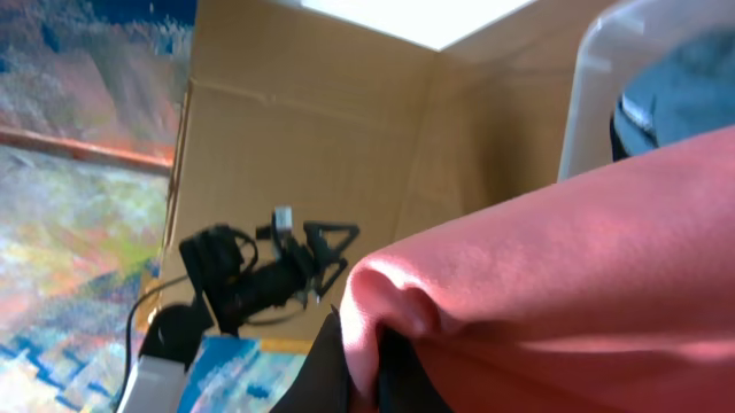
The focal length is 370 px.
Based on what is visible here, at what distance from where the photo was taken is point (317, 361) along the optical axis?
0.067 m

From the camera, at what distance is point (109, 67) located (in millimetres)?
790

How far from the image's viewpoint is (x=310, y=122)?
0.894 meters

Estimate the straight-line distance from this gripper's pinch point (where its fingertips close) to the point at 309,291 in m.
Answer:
0.481

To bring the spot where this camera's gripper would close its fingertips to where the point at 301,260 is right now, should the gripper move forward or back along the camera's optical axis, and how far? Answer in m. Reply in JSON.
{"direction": "forward", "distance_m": 0.390}

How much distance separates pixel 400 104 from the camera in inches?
36.90

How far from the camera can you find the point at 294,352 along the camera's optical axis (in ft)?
3.261

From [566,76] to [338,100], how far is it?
53.5cm

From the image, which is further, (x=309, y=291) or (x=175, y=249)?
(x=175, y=249)

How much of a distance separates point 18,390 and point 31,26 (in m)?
0.791

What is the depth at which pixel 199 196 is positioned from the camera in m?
0.865

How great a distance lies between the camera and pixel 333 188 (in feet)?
3.073

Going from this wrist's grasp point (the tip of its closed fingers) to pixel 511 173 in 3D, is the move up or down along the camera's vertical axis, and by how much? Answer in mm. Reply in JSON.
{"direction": "up", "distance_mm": 82}

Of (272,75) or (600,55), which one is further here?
(272,75)

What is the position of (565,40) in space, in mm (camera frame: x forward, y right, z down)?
(502, 274, -223)

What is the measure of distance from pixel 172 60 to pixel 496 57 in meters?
0.678

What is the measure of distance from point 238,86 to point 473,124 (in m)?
0.525

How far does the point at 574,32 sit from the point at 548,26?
0.204 ft

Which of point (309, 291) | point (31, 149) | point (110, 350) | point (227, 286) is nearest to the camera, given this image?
point (227, 286)

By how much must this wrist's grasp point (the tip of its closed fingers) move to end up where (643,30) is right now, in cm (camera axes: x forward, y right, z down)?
(18.1, 20.9, -16.5)

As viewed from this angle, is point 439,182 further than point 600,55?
Yes

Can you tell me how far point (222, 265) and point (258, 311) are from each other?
75 millimetres

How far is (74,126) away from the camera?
79.2 cm

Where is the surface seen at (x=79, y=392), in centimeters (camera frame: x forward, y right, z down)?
(87.2, -67.2, 44.5)

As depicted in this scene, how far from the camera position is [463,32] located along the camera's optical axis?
79.2 cm

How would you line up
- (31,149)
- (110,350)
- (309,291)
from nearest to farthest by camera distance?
(309,291) < (31,149) < (110,350)

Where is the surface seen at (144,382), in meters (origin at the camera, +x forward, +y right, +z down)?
(0.397, -0.237, 0.192)
